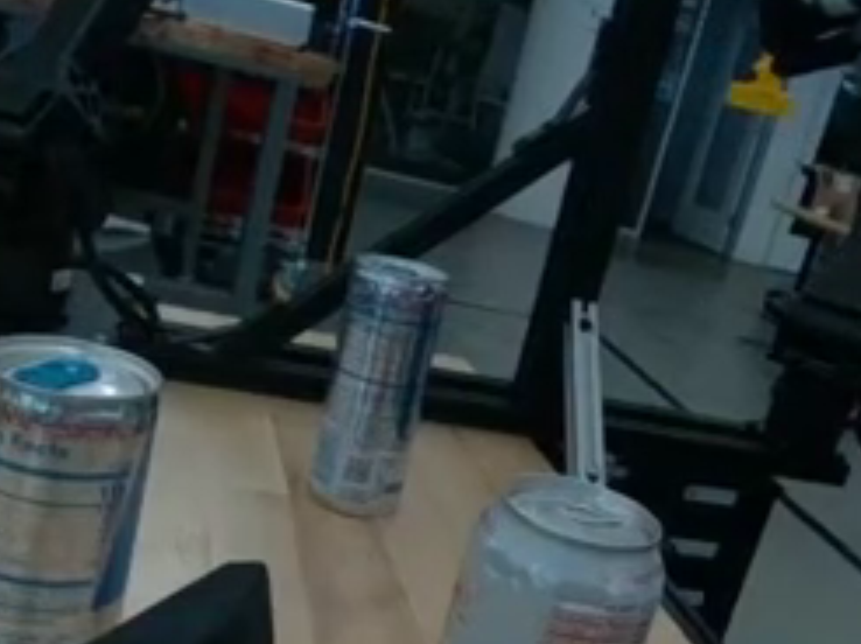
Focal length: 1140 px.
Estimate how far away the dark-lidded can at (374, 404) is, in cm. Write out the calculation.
Actual span ≈ 14.2 cm
Edge pixels: (351, 514), (405, 260)
Span in pixels = sqrt((405 - 351)^2 + (514 - 260)^2) = 260 px
Depth = focal length * actual span / span in pixels = 1140 * 14.2 / 260 = 62.3 cm
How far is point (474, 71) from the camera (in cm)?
500.1
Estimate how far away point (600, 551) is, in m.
0.347
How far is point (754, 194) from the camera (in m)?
4.823
